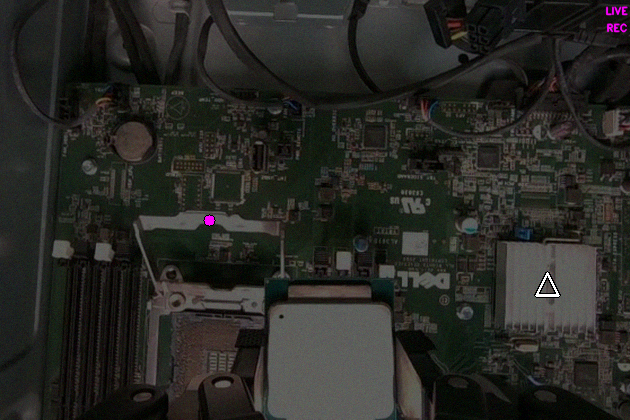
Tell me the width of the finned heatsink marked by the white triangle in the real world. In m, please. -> 0.046 meters
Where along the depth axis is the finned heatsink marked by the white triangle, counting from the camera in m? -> 0.213 meters
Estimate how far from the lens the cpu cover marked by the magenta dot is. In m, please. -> 0.228 meters
